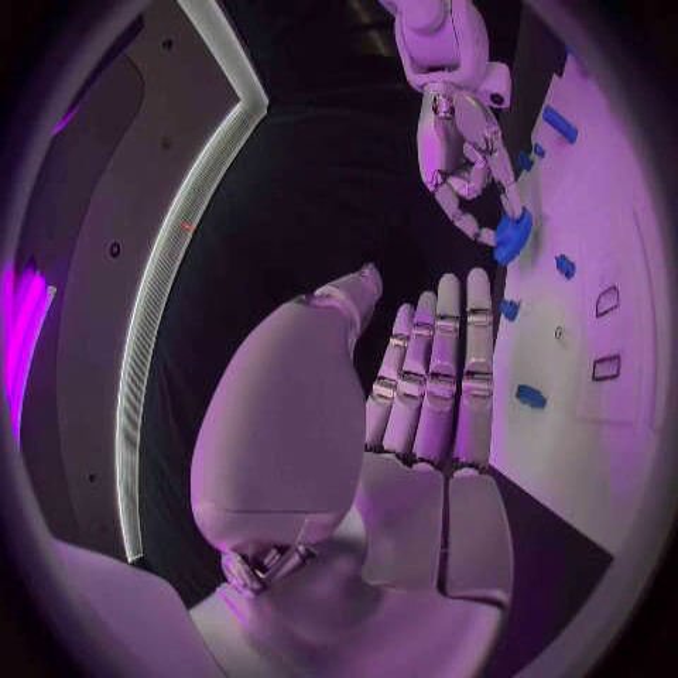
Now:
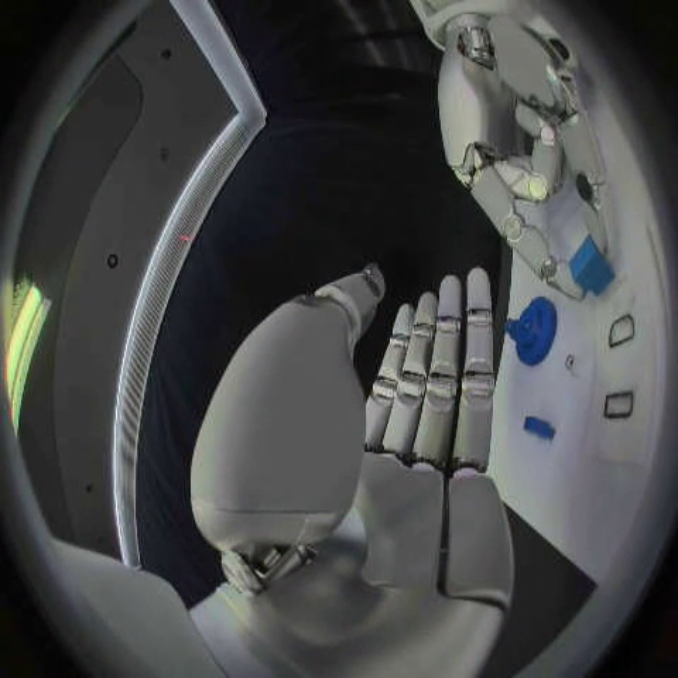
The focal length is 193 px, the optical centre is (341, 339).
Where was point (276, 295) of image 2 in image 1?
[278, 281]
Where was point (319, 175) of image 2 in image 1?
[321, 163]
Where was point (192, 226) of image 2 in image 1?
[194, 214]
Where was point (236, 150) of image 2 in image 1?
[238, 138]
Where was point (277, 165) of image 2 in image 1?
[279, 153]
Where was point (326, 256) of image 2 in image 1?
[328, 242]
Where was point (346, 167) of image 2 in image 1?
[348, 155]
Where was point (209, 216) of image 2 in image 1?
[211, 204]
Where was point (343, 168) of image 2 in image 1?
[345, 157]
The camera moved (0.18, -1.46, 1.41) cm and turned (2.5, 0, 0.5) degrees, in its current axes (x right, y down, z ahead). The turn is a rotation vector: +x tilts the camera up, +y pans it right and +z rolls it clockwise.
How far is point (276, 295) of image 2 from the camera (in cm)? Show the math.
Match in image 1: (278, 281)
Lens distortion: too large to triangulate
Depth ≈ 67.8 cm
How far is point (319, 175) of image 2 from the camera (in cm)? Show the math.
Match in image 1: (321, 163)
Lens distortion: too large to triangulate
Depth ≈ 79.5 cm
